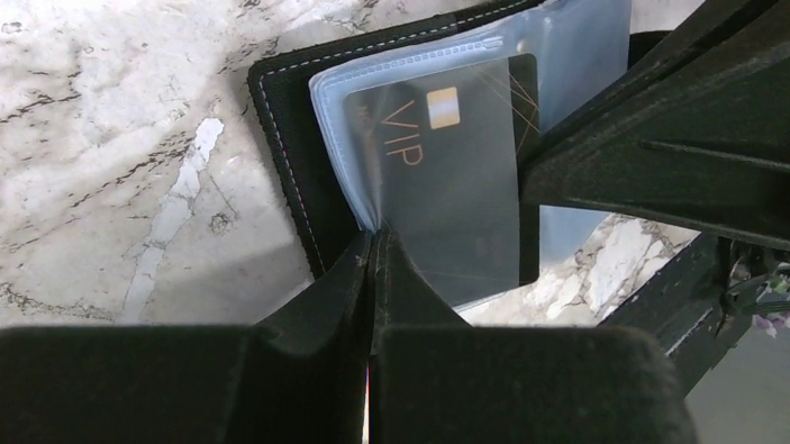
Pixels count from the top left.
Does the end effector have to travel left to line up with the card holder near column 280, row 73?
Yes
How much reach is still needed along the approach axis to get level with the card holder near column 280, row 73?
Roughly 2.2 centimeters
